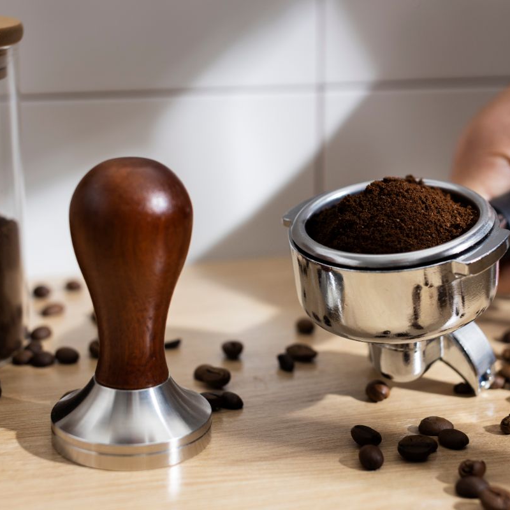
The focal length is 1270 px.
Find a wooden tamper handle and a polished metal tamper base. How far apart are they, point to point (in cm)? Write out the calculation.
Wooden tamper handle: pixel (132, 263), depth ≈ 42.4 cm
Polished metal tamper base: pixel (131, 426), depth ≈ 43.9 cm
Offset across the image ≈ 5.6 cm
Depth offset = 43.9 - 42.4 = 1.5 cm
Total distance = √(offset across the image² + depth offset²) = √(5.6² + 1.5²) = 5.8 cm
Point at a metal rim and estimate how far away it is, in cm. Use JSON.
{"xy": [391, 258], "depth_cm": 42.3}
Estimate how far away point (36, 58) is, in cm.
63.0
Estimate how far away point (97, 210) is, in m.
0.416
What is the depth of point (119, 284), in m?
0.429
